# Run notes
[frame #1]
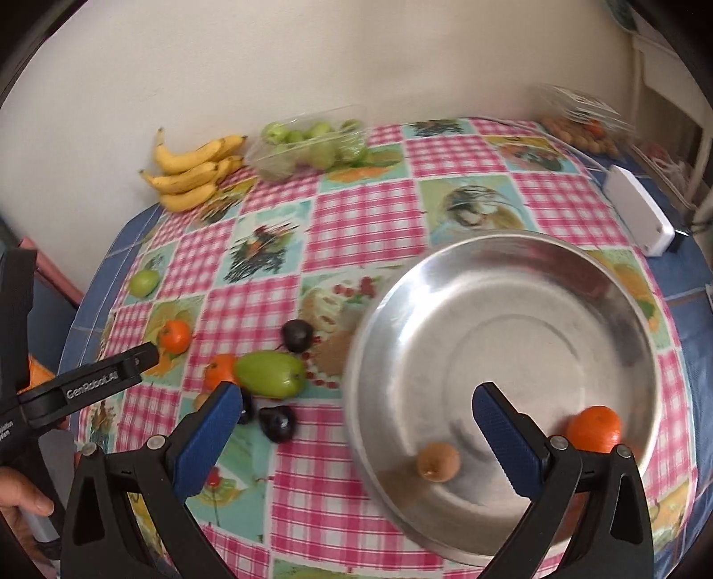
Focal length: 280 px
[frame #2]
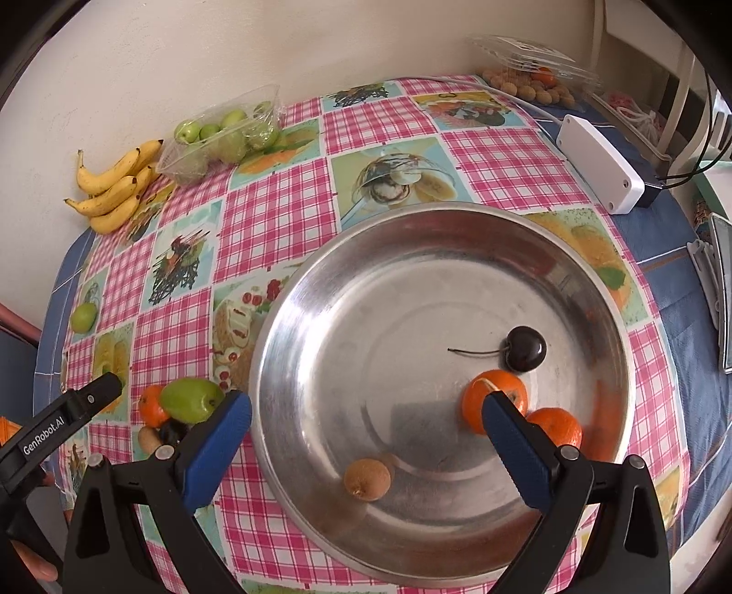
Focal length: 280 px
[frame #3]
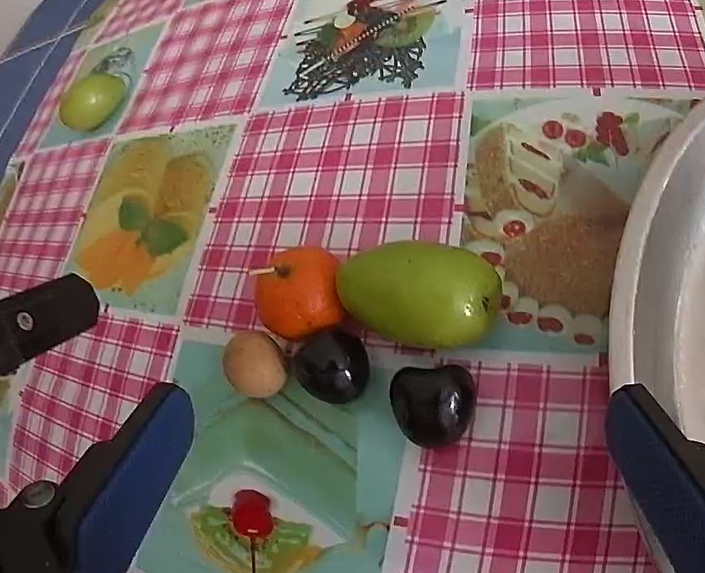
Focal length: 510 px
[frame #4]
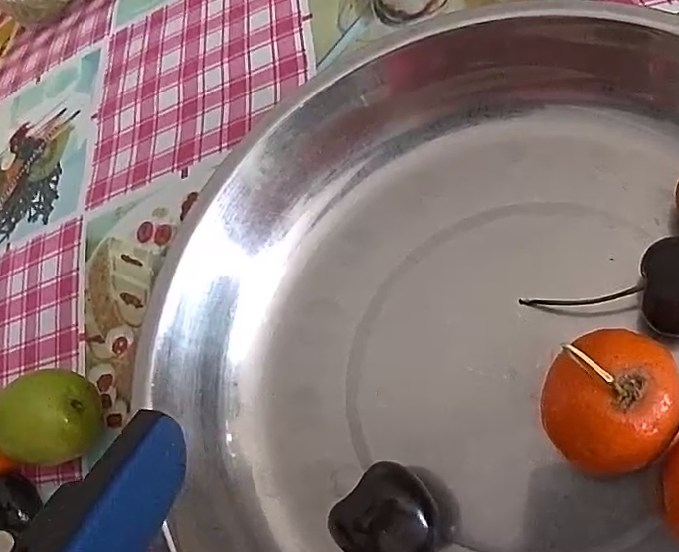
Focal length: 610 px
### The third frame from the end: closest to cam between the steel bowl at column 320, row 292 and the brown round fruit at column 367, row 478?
brown round fruit

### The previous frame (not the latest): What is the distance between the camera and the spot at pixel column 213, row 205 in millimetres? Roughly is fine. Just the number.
249

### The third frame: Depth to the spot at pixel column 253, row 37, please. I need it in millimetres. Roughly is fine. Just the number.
293

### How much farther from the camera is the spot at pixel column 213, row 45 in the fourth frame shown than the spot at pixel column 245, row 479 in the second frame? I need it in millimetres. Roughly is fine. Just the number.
121

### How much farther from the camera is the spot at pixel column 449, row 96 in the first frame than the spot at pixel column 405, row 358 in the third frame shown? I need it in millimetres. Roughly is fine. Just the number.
154

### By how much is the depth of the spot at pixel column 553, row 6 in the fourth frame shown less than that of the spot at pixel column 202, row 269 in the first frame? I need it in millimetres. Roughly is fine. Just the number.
140

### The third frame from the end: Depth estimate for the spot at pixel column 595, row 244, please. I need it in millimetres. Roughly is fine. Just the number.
170

